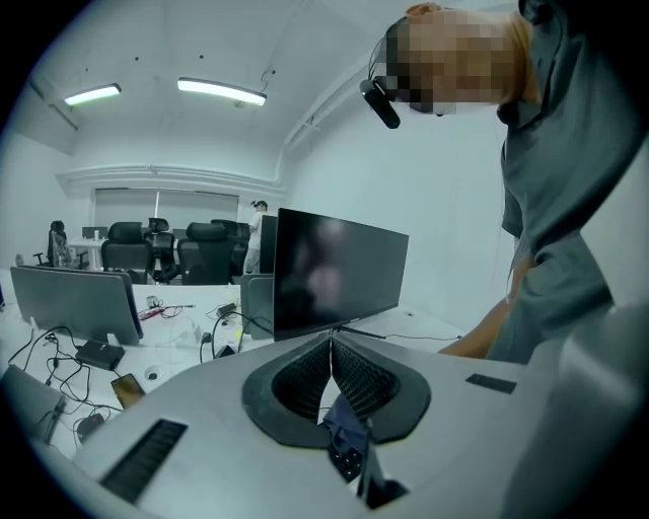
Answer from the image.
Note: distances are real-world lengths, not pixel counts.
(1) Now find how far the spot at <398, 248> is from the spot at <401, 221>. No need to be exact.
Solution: Roughly 59 cm.
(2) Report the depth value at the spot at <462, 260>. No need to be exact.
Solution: Roughly 74 cm.
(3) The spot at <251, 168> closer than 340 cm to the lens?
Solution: Yes.
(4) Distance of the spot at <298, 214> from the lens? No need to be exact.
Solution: Roughly 37 cm.
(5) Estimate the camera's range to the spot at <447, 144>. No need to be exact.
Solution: Roughly 74 cm.
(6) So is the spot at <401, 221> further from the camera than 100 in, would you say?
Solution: No.
